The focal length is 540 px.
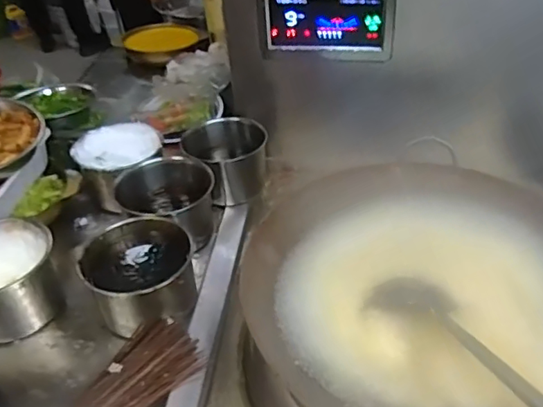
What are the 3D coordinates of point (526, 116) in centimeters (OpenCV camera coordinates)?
(55.2, -18.9, 112.0)

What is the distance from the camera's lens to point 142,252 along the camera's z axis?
30.19 inches

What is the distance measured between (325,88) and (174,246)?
52.9 centimetres

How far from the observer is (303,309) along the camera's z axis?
699 mm

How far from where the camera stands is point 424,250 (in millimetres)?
765

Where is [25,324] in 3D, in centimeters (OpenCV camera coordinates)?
(-34.2, 17.0, 79.2)

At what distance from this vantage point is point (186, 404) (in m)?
0.68

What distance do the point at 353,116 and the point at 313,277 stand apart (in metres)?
0.52

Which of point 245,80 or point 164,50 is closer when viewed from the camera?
point 245,80

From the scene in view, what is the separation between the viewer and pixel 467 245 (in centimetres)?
76.1

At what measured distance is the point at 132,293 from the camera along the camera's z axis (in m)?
0.73

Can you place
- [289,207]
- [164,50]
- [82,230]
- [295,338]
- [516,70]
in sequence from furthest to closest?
[164,50], [516,70], [82,230], [289,207], [295,338]

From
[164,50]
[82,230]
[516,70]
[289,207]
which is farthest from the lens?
[164,50]

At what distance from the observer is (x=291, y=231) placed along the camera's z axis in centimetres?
76.5

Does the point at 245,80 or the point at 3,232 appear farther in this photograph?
the point at 245,80

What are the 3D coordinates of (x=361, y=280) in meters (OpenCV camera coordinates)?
(0.126, 0.107, 0.738)

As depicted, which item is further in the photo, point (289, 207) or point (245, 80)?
point (245, 80)

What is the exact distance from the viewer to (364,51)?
0.92m

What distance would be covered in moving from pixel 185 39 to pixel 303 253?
830 mm

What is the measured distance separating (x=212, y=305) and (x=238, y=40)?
1.541 feet

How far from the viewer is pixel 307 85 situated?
3.698ft

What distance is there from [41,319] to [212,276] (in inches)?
9.68

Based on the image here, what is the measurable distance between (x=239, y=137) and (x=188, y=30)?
0.54m
